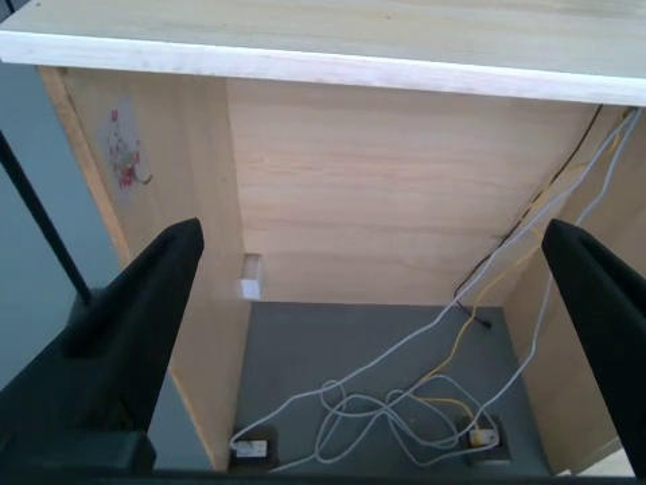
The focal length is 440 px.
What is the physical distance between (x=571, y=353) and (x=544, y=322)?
0.119 metres

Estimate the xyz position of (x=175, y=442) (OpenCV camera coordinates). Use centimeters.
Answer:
(-36.0, 49.0, 111.3)

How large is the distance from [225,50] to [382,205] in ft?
2.557

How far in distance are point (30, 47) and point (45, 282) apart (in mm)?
1235

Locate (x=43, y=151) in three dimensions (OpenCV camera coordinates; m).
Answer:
(-0.895, -0.291, 1.494)

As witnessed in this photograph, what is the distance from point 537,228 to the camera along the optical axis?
1069 millimetres

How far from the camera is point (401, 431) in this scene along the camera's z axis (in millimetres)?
1078

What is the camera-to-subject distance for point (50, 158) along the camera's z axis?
1.500 meters

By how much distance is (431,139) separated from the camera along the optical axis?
89.7 centimetres

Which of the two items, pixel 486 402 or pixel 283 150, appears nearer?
pixel 283 150

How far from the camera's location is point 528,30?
315 mm

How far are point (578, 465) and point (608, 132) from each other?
70.3 cm

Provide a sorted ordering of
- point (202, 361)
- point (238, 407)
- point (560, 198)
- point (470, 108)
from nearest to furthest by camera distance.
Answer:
point (202, 361) → point (470, 108) → point (560, 198) → point (238, 407)

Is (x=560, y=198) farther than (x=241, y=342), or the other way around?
(x=241, y=342)

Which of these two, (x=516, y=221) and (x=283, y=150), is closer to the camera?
(x=283, y=150)

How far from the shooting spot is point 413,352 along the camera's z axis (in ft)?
3.949

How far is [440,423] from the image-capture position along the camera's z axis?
1092 mm

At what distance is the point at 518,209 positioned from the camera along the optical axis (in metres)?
1.036

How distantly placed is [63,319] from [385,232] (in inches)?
35.58

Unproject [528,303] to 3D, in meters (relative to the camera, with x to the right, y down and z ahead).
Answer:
(0.541, 0.162, 1.161)

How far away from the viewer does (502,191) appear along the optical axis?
3.270ft

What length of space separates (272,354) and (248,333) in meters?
0.090

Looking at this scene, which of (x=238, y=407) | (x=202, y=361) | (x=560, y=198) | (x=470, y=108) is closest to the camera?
(x=202, y=361)
